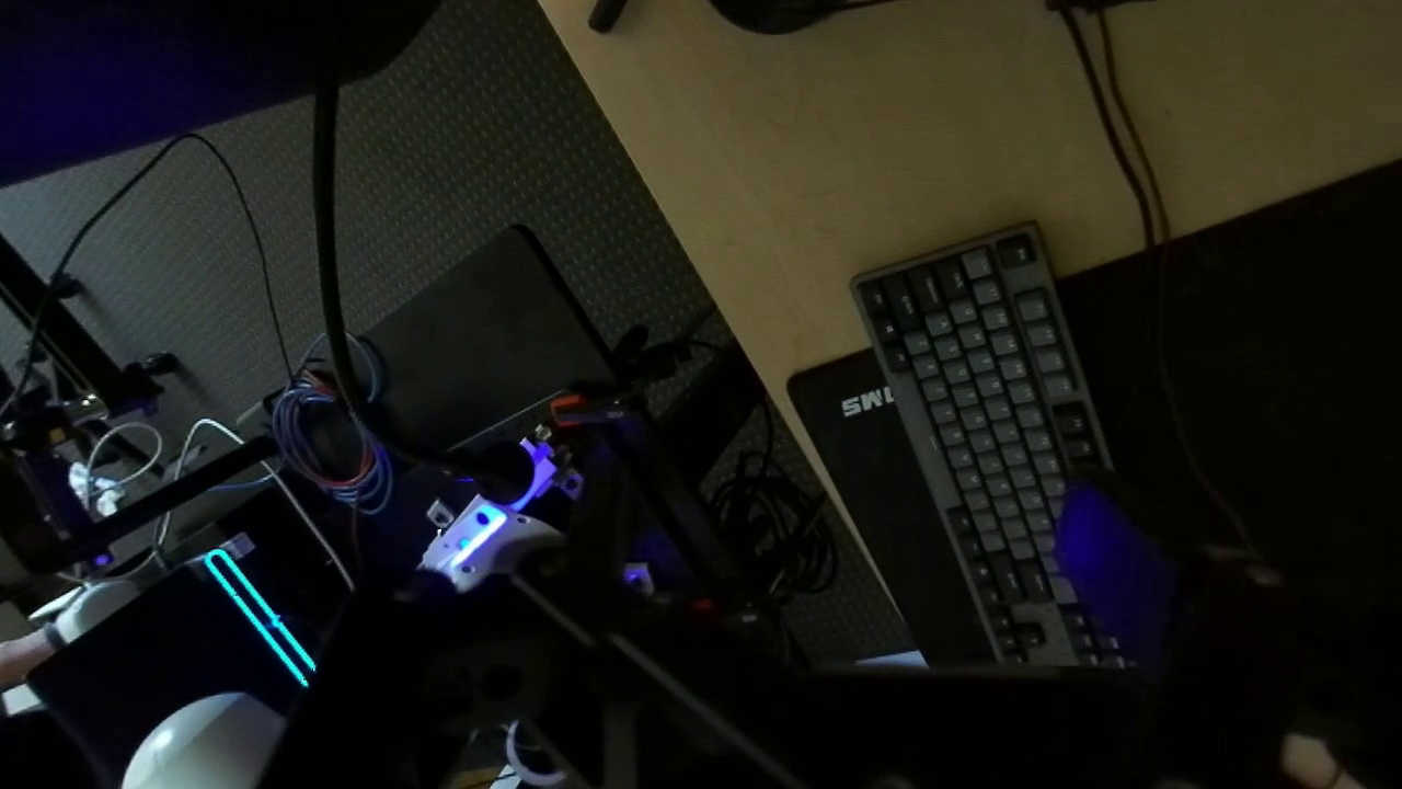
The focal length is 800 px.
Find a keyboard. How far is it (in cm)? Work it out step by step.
Pixel: (961, 308)
Edges: (930, 489), (1101, 436)
Size in the image = sqrt((1101 - 930)^2 + (489 - 436)^2) = 179 px
Real size: about 12.8 cm
Distance from the camera = focal length * real size / size in the image = 800 * 12.8 / 179 = 57.2 cm
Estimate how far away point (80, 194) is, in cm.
214.9
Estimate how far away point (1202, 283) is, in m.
0.515
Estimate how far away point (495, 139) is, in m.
1.584
